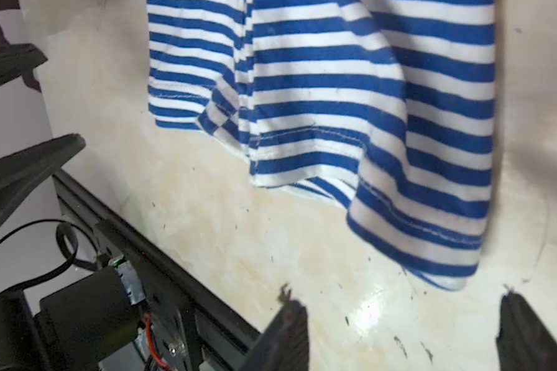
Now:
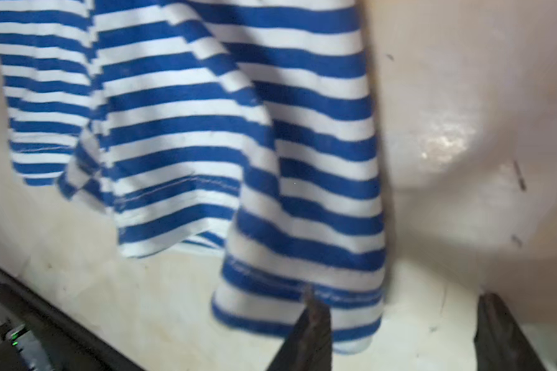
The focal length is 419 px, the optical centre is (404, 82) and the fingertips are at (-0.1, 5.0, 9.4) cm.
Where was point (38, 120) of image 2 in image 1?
[176, 71]
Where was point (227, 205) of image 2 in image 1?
[344, 153]
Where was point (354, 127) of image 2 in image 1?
[478, 88]
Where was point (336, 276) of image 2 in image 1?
[445, 218]
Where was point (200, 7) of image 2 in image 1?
out of view
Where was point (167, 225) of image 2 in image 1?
[291, 164]
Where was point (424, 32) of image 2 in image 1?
[554, 9]
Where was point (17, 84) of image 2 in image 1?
[161, 39]
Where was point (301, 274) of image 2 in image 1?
[414, 213]
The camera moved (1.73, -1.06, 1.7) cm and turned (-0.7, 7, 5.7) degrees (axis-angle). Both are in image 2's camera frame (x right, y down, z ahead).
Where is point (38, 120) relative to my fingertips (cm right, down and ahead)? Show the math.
In image 1: (176, 71)
Lens distortion: small
With the camera's turn undone = (176, 71) rotated by (0.7, -7, -5.7) degrees = (104, 92)
Parallax in x = 104 - 38 = 66 px
Pixels from centre = 104 - 404 = -300 px
Depth = (focal length * move right - pixels from centre * move ahead) / parallax = (419 * 1.73 - (-300) * 1.7) / 66 = (724.87 - (-510)) / 66 = 1234.87 / 66 = 18.7 cm
Right of the camera = (x - centre x) * depth / focal length = (38 - 404) * 18.7 / 419 = -16.3 cm
Down from the camera = (y - centre y) * depth / focal length = (120 - 82) * 18.7 / 419 = 1.7 cm
Offset = (right, down, depth) - fingertips = (-16.3, 1.7, 18.7) - (-0.1, 5.0, 9.4) = (-16.2, -3.3, 9.3) cm
If I closed now, would that point be between the fingertips? no
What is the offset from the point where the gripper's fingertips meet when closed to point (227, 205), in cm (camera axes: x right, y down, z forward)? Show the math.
In image 1: (344, 153)
Lens distortion: small
With the camera's turn undone = (344, 153) rotated by (0.7, -7, -5.7) degrees = (298, 158)
Parallax in x = 298 - 227 = 71 px
Pixels from centre = 298 - 404 = -106 px
Depth = (focal length * move right - pixels from centre * move ahead) / parallax = (419 * 1.73 - (-106) * 1.7) / 71 = (724.87 - (-180.2)) / 71 = 905.07 / 71 = 12.7 cm
Right of the camera: about -5.4 cm
Down from the camera: about 3.5 cm
Offset = (right, down, depth) - fingertips = (-5.4, 3.5, 12.7) - (-0.1, 5.0, 9.4) = (-5.3, -1.5, 3.3) cm
If I closed now, would that point be between the fingertips? no
